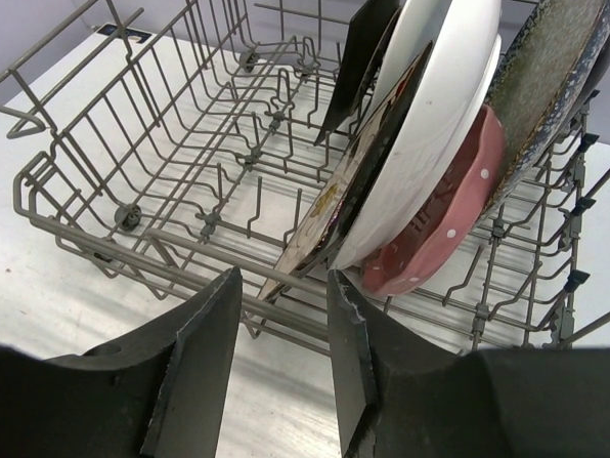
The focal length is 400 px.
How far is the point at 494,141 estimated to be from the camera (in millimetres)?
287

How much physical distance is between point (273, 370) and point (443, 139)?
0.959 feet

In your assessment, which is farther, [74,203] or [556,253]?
[74,203]

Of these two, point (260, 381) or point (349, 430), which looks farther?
point (260, 381)

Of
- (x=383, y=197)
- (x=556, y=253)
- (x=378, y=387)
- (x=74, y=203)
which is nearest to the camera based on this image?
(x=378, y=387)

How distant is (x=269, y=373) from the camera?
1.313ft

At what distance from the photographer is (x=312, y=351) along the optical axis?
1.348ft

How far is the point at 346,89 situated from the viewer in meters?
0.417

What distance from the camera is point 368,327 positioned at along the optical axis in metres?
0.092

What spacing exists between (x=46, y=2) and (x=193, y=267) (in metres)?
0.618

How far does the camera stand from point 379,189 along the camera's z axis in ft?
0.696

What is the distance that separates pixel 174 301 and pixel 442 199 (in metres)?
0.310

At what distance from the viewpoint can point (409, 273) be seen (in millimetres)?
300

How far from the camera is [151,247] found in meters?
0.479

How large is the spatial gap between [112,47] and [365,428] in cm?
84.0

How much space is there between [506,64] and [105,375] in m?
0.521

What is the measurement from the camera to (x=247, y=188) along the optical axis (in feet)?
1.693

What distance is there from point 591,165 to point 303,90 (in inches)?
16.17

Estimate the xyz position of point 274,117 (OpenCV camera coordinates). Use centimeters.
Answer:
(-4.2, -15.4, 55.6)

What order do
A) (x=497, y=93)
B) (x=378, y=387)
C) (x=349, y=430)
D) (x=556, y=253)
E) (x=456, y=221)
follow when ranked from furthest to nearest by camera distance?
(x=497, y=93) → (x=556, y=253) → (x=456, y=221) → (x=349, y=430) → (x=378, y=387)

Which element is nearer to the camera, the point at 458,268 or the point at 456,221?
the point at 456,221

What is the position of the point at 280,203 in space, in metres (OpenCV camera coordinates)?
(-0.030, -0.032, 0.504)

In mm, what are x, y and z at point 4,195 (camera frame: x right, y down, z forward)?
(-416, -47, 544)
